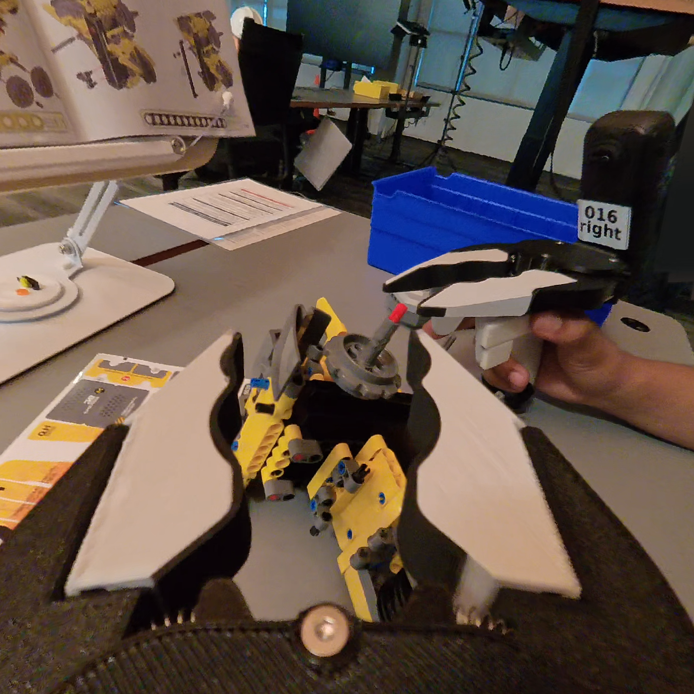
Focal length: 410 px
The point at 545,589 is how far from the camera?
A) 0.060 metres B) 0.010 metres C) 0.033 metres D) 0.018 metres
A
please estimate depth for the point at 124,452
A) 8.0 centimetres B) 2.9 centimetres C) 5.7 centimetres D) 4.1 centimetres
A
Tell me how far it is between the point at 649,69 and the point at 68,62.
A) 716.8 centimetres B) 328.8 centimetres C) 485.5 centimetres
A
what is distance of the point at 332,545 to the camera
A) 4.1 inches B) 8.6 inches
B
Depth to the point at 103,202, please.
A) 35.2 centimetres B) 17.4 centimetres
A
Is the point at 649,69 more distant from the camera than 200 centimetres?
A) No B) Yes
B
